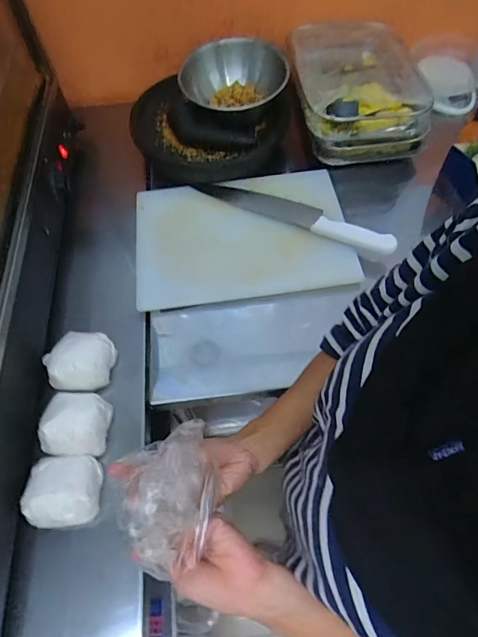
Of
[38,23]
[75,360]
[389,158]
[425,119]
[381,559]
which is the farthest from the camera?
[38,23]

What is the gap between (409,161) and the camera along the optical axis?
30.10 inches

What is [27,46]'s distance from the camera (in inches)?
29.10

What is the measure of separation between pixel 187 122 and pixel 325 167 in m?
0.257

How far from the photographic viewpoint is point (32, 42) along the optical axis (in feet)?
2.409

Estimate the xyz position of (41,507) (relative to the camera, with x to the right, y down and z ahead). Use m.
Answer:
(-0.221, 0.212, 0.469)

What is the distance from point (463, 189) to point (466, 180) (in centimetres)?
1.6

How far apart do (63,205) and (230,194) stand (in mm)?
309

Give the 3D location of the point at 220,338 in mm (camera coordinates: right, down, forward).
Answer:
(-28, 31, 651)

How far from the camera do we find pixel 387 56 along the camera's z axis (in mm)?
748

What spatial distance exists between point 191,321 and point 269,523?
0.830 meters

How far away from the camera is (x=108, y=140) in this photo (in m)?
0.877

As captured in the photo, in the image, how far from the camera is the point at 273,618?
0.323 metres

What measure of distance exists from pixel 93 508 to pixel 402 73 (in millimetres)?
780

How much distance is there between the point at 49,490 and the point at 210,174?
0.547 meters

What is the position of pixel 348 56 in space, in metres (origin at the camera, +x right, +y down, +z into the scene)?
(0.203, -0.485, 0.776)

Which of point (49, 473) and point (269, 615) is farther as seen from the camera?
point (49, 473)

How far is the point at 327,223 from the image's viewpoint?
66.5 centimetres

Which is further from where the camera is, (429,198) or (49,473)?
(429,198)

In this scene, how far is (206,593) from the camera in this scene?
0.333 meters

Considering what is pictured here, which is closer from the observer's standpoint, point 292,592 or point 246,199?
point 292,592

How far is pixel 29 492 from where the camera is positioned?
0.476 meters

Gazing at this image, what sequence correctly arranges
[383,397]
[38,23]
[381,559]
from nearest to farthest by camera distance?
[381,559]
[383,397]
[38,23]
